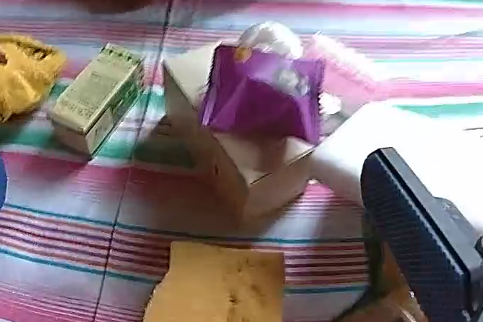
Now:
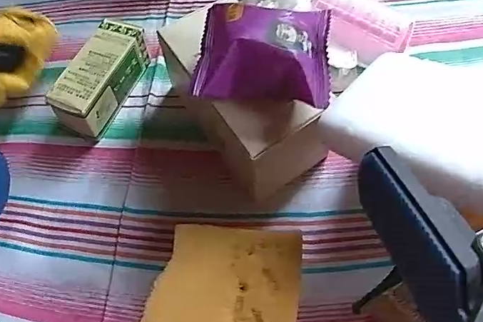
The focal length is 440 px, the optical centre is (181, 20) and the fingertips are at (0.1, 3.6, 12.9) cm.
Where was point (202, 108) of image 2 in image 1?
[199, 137]
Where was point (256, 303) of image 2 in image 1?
[246, 314]
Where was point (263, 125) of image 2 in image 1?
[258, 156]
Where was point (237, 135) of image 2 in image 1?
[236, 164]
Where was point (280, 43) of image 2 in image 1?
[282, 86]
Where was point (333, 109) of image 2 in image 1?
[323, 147]
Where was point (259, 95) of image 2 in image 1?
[259, 129]
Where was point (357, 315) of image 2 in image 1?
out of view
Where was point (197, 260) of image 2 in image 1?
[193, 273]
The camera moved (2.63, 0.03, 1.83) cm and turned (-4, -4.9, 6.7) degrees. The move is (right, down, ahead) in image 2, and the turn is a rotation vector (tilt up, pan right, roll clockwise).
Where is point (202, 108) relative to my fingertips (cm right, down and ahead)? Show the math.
Match in image 1: (199, 137)
Lens distortion: small
Corrected for the turn = (199, 137) rotated by (4, 4.9, -6.7) degrees = (248, 100)
Shift in x = 248 - 202 = 46 px
Pixels from centre = 248 - 181 = 67 px
Depth = (focal length * move right - pixels from centre * move ahead) / shift = (440 * 2.63 - 67 * 1.83) / 46 = (1157.2 - 122.61) / 46 = 1034.59 / 46 = 22.5 cm
Right of the camera = (x - centre x) * depth / focal length = (202 - 181) * 22.5 / 440 = 1.1 cm
Down from the camera = (y - centre y) * depth / focal length = (108 - 20) * 22.5 / 440 = 4.5 cm
From the fingertips = (right, down, depth) - fingertips = (1.1, 4.5, 22.5) - (0.1, 3.6, 12.9) = (1.0, 0.9, 9.6) cm
If I closed now, would that point be between the fingertips? no
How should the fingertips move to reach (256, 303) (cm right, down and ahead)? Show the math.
Match in image 1: (246, 314)
Lens distortion: too large to triangulate
Depth by eye ~ 14.4 cm
Right of the camera ~ 2.9 cm
Down from the camera ~ 11.1 cm
From the fingertips = (right, down, depth) - fingertips = (2.9, 11.1, 14.4) - (0.1, 3.6, 12.9) = (2.8, 7.5, 1.5) cm
If I closed now, would that point be between the fingertips? no
